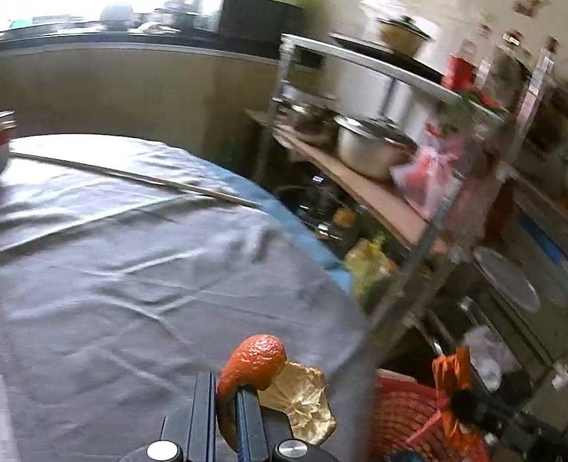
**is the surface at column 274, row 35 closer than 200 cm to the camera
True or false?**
true

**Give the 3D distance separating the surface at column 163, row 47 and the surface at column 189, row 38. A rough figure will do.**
roughly 13 cm

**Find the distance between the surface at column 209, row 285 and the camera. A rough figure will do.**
It's about 39 cm away.

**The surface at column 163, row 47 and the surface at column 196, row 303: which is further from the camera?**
It would be the surface at column 163, row 47.

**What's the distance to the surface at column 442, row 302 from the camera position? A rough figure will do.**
About 77 cm.

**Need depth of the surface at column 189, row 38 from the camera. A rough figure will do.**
Roughly 138 cm.

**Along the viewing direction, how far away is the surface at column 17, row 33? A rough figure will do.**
Looks like 108 cm.

